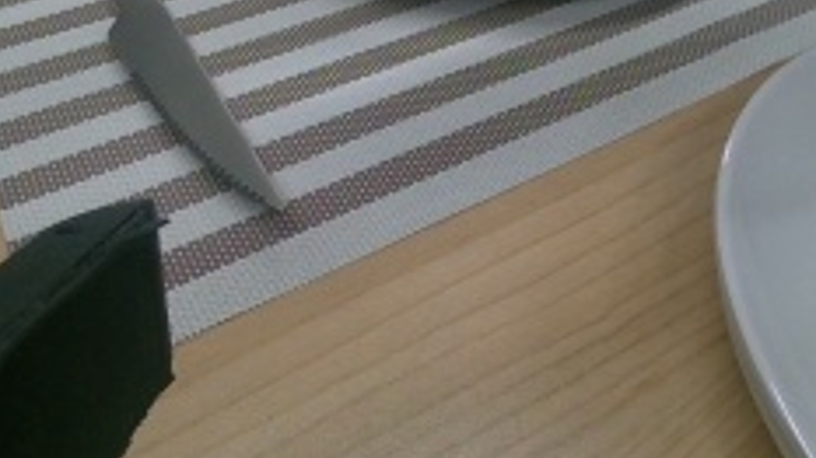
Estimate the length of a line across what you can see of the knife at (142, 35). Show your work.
Physical size ~ 2.0 cm
Edge pixels: (117, 51), (171, 18)
Size in the image = sqrt((171 - 117)**2 + (51 - 18)**2) = 63 px
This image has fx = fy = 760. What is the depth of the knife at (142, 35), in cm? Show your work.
Distance = focal length * physical size / size in the image = 760 * 2.0 / 63 = 24.1 cm
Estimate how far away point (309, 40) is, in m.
0.246
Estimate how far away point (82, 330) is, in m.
0.071
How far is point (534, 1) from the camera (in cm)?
26.3
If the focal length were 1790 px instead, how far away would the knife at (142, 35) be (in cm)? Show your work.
Distance = focal length * physical size / size in the image = 1790 * 2.0 / 63 = 56.8 cm
